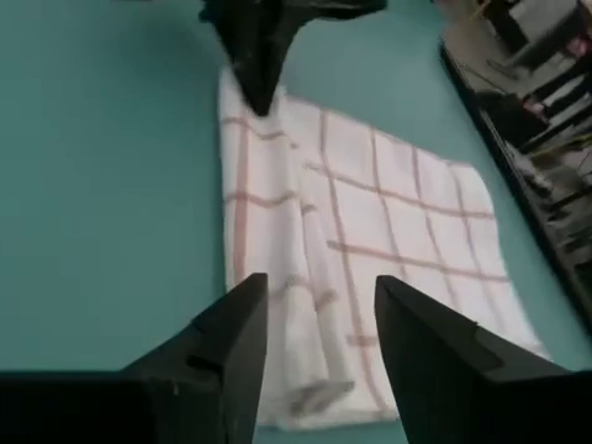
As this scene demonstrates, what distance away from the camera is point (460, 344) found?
6.7cm

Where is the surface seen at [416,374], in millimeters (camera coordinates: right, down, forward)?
(23, 30, 78)

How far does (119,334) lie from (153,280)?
33 millimetres

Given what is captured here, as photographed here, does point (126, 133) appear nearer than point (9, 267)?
No

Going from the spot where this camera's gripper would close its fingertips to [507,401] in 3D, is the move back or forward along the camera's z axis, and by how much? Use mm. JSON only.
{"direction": "back", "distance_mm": 57}

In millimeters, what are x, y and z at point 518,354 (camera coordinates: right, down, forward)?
(36, 21, 65)

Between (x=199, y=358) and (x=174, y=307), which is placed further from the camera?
(x=174, y=307)

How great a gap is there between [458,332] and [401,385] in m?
0.021

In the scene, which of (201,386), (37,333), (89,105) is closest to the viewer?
(201,386)

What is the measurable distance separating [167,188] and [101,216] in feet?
0.143

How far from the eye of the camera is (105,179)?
218 millimetres

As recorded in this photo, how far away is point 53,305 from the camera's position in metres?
0.173

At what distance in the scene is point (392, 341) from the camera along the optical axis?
9.0cm

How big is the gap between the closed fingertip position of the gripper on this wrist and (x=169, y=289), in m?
0.123

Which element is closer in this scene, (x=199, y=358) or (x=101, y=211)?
(x=199, y=358)

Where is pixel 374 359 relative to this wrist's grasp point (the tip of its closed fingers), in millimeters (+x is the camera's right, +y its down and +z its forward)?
(41, 65, 135)

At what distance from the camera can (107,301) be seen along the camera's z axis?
7.37 inches

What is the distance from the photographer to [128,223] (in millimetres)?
214

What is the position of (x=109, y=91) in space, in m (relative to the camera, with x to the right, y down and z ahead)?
(-0.117, -0.081, 0.244)

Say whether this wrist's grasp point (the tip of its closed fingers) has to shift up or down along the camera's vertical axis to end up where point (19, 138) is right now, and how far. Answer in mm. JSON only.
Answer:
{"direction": "up", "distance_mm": 62}

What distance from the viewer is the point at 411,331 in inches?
3.15

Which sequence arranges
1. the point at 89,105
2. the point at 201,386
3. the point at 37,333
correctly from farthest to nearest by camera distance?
1. the point at 89,105
2. the point at 37,333
3. the point at 201,386

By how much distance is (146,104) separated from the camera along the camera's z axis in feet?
0.840

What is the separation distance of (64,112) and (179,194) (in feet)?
0.257

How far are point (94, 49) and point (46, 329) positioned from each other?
180 mm

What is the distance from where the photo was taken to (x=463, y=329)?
0.073 meters
